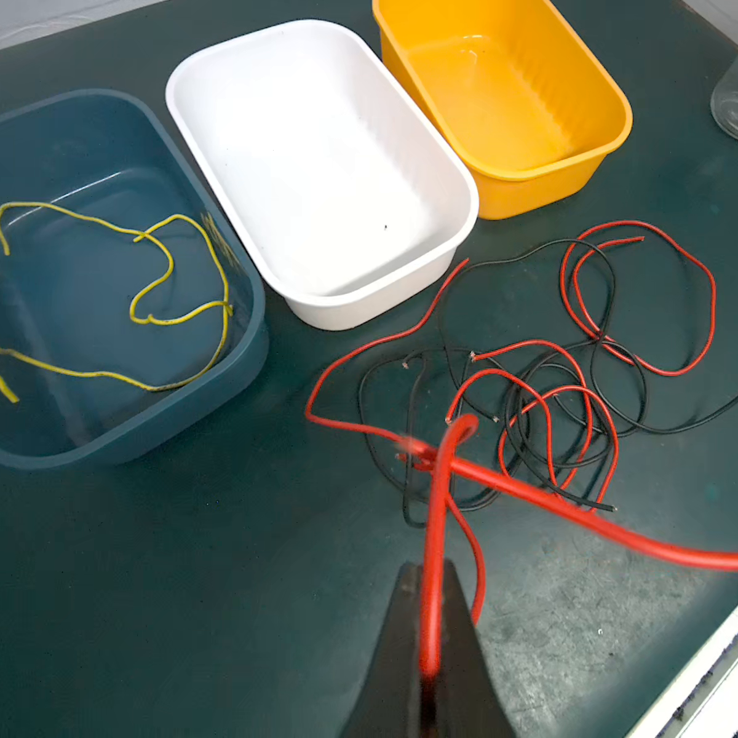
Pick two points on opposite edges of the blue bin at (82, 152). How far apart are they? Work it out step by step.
Physical size ≈ 24.7 cm
Edges: (18, 110), (147, 450)
Size in pixels = √((147 - 18)² + (450 - 110)²) = 364 px
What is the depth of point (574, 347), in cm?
33.4
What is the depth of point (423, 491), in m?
0.284
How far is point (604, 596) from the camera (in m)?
0.270
